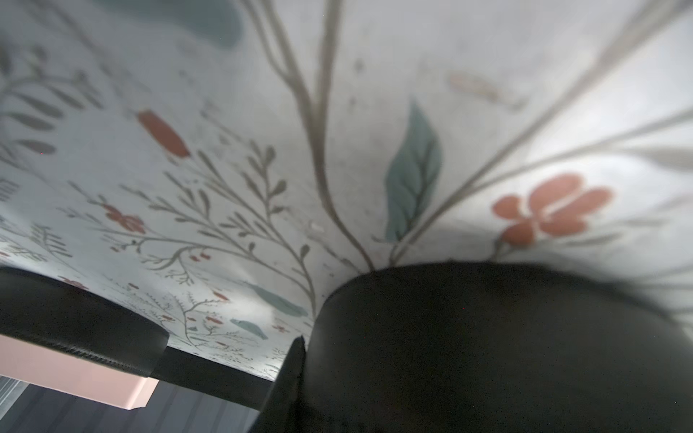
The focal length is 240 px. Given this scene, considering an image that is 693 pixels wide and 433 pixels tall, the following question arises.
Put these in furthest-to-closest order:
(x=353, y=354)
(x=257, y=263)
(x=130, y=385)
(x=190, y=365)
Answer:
(x=130, y=385), (x=190, y=365), (x=257, y=263), (x=353, y=354)

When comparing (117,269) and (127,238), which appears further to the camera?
(117,269)

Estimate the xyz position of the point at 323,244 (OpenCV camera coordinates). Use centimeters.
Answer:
(-0.3, 0.8, 6.4)

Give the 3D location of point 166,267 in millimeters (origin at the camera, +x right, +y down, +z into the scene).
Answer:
(-73, 22, 105)

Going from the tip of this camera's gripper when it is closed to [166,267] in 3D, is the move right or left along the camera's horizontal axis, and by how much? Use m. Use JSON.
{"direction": "left", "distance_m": 0.073}

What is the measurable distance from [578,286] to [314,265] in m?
0.061

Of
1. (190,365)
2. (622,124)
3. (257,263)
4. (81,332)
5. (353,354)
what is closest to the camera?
(622,124)

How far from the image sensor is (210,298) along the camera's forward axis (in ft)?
0.406

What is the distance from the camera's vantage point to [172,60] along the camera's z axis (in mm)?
38

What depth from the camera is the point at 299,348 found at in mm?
84

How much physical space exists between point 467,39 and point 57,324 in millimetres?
256

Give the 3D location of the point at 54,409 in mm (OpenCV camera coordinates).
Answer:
(-541, 354, 466)

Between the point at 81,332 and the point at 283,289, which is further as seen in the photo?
the point at 81,332

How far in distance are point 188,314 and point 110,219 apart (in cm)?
10.0

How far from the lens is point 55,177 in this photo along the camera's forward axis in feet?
0.225

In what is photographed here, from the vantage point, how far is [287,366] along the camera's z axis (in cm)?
7.6

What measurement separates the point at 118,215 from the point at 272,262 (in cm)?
5.1

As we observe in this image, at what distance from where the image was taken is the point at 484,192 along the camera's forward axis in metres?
0.042

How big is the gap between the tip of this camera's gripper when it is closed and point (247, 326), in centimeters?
7.7

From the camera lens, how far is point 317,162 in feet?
0.148

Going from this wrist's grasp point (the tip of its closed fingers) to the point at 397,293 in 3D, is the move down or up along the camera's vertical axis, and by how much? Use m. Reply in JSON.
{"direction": "up", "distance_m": 0.032}

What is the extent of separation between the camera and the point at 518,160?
3.7 cm

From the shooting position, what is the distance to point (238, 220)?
65 millimetres

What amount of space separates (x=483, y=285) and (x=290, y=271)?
5.5cm

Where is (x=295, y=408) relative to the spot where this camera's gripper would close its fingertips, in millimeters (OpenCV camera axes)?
(-12, -1, -29)

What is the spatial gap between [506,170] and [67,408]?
2.586 feet
